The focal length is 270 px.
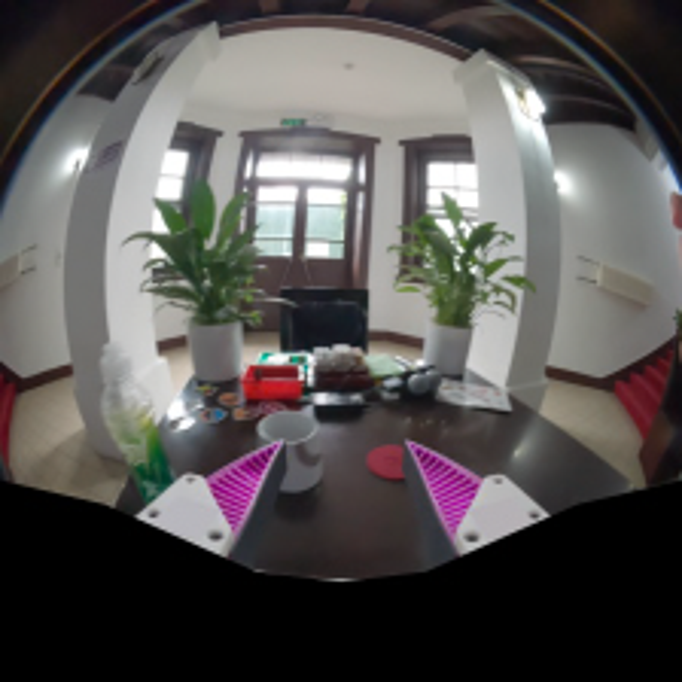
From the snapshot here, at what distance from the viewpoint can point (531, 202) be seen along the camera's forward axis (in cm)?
101.0

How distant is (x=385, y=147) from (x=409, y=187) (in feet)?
2.312

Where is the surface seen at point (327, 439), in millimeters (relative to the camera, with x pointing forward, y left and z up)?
(488, 30, -194)

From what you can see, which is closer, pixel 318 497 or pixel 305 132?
pixel 318 497

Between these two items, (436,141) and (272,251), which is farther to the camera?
(272,251)

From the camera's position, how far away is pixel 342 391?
67.0 cm

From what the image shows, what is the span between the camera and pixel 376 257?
3462mm

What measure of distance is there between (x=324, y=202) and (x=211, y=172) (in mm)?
1754

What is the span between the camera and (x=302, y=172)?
10.840 ft

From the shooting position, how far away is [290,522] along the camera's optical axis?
0.293 metres

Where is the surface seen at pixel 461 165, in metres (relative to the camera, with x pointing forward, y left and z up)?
(2.688, -1.569, 2.297)

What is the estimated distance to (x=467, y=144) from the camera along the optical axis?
237.0cm

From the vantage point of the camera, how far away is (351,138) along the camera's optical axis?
2852mm

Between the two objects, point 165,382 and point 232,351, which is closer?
point 232,351

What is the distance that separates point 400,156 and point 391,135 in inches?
14.92

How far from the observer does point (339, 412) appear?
1.932 feet

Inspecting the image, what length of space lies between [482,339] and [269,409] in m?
1.351
